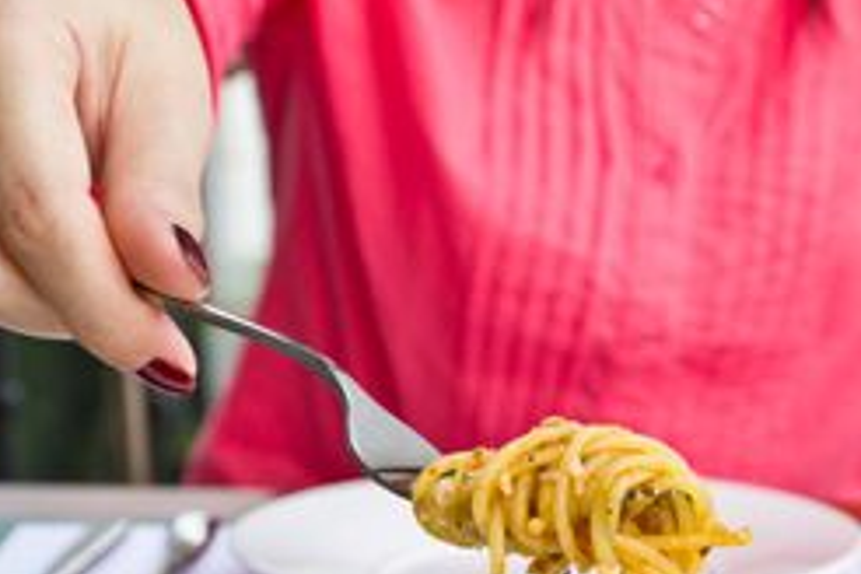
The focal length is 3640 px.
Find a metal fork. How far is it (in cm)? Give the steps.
Pixel: (358, 404)
Endpoints: (152, 292), (421, 467)
Size in pixels = √((421 - 152)² + (467 - 292)²) = 321 px
Real size ≈ 8.2 cm
Depth = focal length × real size / size in pixels = 3640 × 8.2 / 321 = 93.0 cm
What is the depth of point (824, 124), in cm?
134.4
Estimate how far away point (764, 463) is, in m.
1.405
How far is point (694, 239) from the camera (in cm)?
134.4
